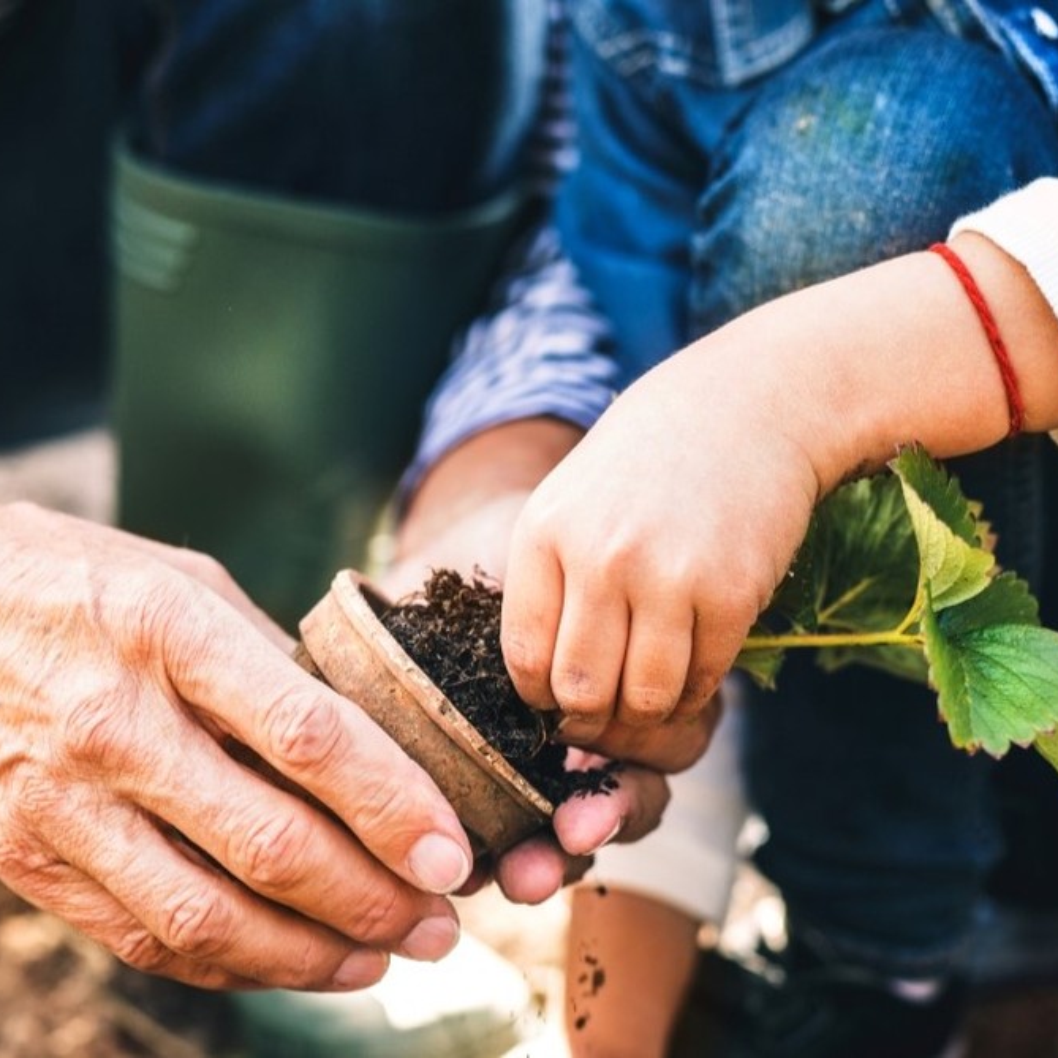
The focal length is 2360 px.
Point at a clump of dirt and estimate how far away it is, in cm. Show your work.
Position in the image: (486, 680)
Endpoints: (419, 592), (573, 796)
Span in the image = √((573 − 419)² + (796 − 592)²) = 256 px
Physical span ≈ 6.0 cm
Distance from the camera = focal length × physical span ÷ span in the image = 2360 × 6.0 ÷ 256 = 55.3 cm
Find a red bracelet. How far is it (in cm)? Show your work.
Position in the image: (990, 332)
Endpoints: (943, 244), (1022, 432)
Span in the image = √((1022 − 943)² + (432 − 244)²) = 204 px
Physical span ≈ 4.6 cm
Distance from the camera = focal length × physical span ÷ span in the image = 2360 × 4.6 ÷ 204 = 53.2 cm
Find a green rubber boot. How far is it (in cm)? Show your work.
Position in the image: (277, 367)
Endpoints: (212, 552), (334, 209)
Span in the image = √((334 − 212)² + (552 − 209)²) = 364 px
Physical span ≈ 12.1 cm
Distance from the camera = focal length × physical span ÷ span in the image = 2360 × 12.1 ÷ 364 = 78.5 cm
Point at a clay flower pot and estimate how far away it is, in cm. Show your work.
Position in the image: (418, 712)
Endpoints: (318, 603), (527, 835)
Span in the image = √((527 − 318)² + (835 − 603)²) = 312 px
Physical span ≈ 7.1 cm
Distance from the camera = focal length × physical span ÷ span in the image = 2360 × 7.1 ÷ 312 = 53.7 cm
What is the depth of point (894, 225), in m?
0.583
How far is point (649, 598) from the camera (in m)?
0.507
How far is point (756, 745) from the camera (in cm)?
68.2
